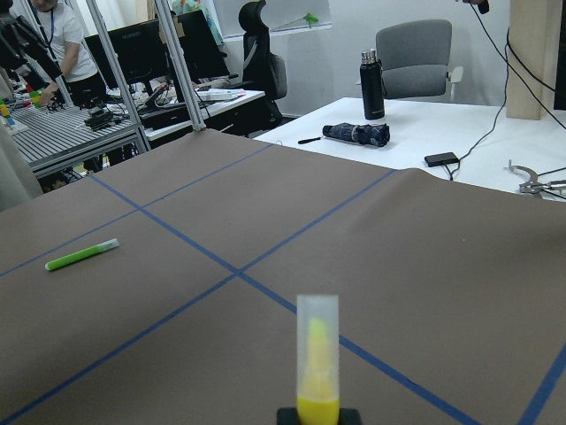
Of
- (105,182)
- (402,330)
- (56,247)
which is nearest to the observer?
(402,330)

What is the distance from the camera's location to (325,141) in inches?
52.83

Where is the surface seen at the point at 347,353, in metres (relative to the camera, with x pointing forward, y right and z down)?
(0.452, 0.071, 0.158)

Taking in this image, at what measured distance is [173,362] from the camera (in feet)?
1.620

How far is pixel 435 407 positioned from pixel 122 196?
864 mm

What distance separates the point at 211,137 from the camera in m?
1.300

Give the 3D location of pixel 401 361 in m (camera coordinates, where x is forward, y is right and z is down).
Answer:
(0.428, 0.124, 0.158)

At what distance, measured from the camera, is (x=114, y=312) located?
605 millimetres

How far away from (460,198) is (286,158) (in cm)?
45.2

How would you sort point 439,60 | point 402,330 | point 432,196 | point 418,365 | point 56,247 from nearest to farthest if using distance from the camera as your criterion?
point 418,365
point 402,330
point 432,196
point 56,247
point 439,60

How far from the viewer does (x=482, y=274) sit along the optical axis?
20.24 inches

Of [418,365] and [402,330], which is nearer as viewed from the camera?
[418,365]

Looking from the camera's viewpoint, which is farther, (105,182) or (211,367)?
(105,182)

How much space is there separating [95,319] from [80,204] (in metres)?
0.517

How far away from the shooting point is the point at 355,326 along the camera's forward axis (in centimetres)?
48.4

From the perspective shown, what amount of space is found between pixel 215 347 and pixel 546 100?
112.7 cm

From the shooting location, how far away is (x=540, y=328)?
42.7cm

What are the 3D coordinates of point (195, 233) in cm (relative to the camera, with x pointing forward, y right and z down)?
(76.5, -16.5, 4.2)

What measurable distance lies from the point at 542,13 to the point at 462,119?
33.8cm

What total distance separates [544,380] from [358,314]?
0.643 ft

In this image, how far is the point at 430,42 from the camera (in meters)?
2.436

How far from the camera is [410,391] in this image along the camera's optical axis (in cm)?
39.5

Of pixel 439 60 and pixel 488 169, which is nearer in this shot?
pixel 488 169
